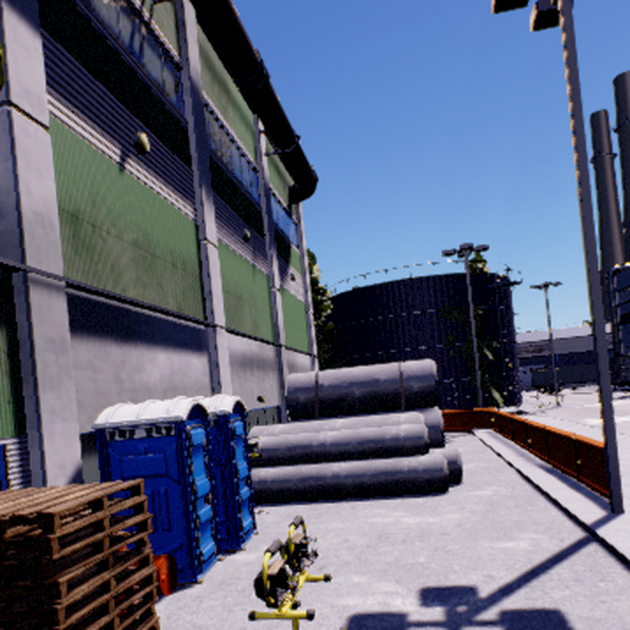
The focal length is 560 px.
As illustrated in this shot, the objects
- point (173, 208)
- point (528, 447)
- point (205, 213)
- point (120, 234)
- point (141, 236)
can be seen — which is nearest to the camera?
point (120, 234)

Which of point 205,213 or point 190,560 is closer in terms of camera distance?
point 190,560

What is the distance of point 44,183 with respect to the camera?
30.6ft

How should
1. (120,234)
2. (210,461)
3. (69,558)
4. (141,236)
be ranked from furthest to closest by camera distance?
(141,236) > (120,234) > (210,461) > (69,558)

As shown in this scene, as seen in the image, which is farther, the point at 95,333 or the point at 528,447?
the point at 528,447

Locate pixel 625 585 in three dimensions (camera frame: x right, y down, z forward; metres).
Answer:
(3.97, 3.46, 6.85)

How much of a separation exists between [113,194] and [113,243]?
42.7 inches

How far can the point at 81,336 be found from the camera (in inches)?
392

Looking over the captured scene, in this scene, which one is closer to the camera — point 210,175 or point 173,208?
point 173,208

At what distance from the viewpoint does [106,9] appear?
13351 millimetres

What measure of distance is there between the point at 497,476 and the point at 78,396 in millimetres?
11642

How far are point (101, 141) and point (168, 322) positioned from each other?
13.6 feet

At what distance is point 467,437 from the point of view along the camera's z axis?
90.8ft

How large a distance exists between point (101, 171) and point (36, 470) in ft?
20.5

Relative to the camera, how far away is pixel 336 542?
1012 centimetres

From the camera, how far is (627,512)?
9832mm

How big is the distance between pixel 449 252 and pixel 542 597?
26226 millimetres

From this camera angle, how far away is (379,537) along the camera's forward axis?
1023 centimetres

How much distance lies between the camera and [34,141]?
9.25m

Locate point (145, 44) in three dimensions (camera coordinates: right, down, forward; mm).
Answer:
(-4298, -6664, 15216)

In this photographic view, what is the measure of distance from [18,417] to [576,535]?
9.12 m

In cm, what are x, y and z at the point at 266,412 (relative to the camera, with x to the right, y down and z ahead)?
(-191, 390, 2168)

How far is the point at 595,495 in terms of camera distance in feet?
37.7
